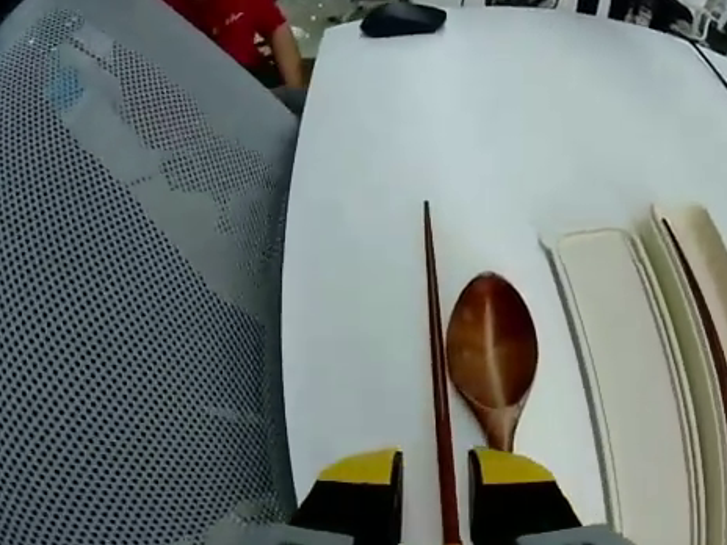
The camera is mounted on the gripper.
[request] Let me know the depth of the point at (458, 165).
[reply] About 7.8in from the camera.
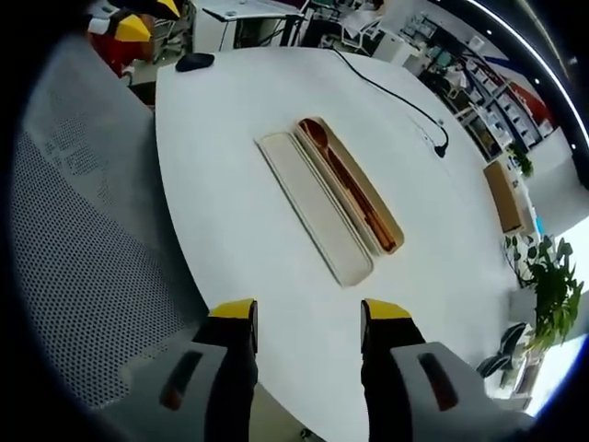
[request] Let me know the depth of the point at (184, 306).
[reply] About 6.6in from the camera.
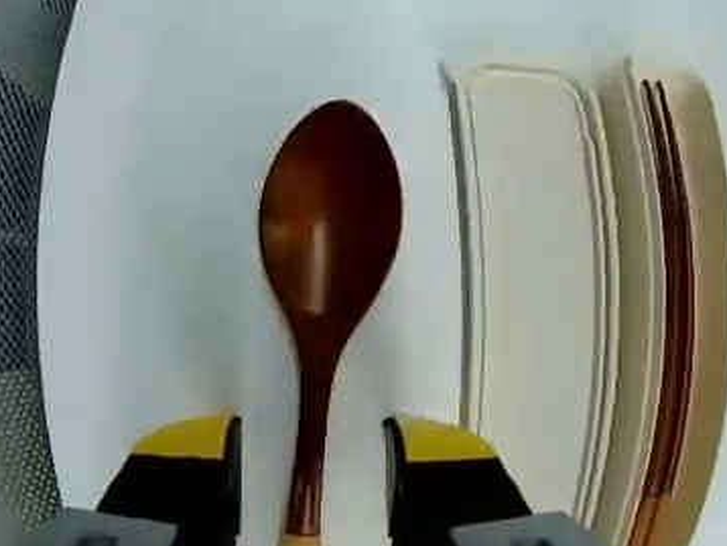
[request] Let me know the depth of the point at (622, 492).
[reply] About 5.1in from the camera.
